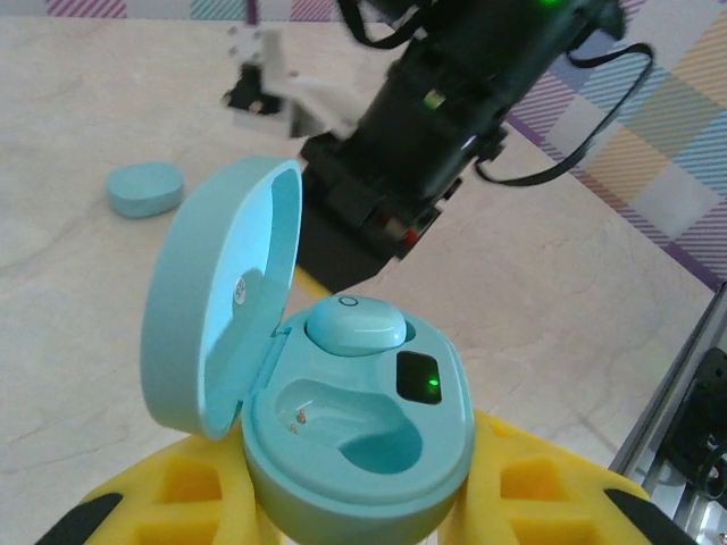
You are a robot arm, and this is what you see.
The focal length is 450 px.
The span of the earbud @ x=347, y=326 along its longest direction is 2.1 cm.
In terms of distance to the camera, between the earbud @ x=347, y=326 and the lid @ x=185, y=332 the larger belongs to the earbud.
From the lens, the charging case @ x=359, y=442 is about 7.4 cm away.
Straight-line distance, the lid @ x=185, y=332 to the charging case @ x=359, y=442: 3.6 cm.
